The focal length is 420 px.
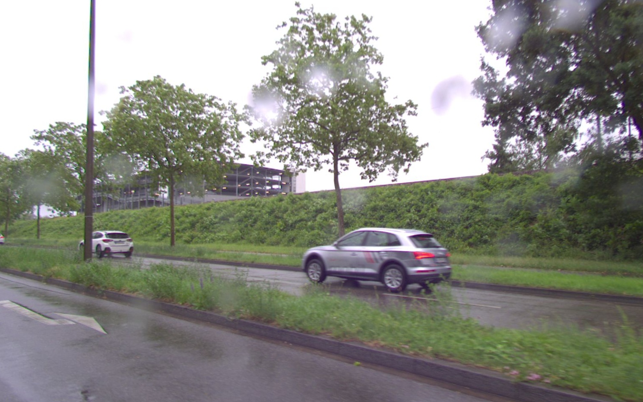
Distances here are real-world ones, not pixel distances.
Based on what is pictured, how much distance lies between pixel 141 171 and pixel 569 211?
92.7ft

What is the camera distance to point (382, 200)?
3602 centimetres

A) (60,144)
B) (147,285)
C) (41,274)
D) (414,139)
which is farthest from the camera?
(60,144)

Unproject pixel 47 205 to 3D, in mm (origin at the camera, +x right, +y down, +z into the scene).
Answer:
(-29886, 488, 47697)

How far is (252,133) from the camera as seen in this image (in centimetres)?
2041

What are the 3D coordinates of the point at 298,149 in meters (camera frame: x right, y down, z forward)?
(-1.05, -2.34, 19.97)

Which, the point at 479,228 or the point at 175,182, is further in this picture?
the point at 175,182

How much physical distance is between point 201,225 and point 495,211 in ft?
115

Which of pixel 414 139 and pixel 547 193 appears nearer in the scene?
pixel 414 139

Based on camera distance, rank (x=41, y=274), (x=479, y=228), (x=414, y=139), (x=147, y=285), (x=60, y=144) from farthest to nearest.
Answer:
1. (x=60, y=144)
2. (x=479, y=228)
3. (x=414, y=139)
4. (x=41, y=274)
5. (x=147, y=285)

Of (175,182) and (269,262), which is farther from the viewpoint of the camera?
(175,182)

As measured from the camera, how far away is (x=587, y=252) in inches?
831

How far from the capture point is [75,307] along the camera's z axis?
10.9 meters

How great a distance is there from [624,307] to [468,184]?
24732mm

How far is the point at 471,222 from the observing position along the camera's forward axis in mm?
27572

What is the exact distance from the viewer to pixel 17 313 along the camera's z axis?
7.76m

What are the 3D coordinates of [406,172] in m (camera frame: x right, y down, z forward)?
(4.11, -1.32, 20.27)

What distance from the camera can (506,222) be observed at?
87.5 feet

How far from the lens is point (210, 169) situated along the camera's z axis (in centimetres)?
2537

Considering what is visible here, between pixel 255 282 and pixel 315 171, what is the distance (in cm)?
1362

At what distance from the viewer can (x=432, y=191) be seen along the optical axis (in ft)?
111

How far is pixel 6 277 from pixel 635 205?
26.7 metres

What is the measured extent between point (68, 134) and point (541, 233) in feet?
130
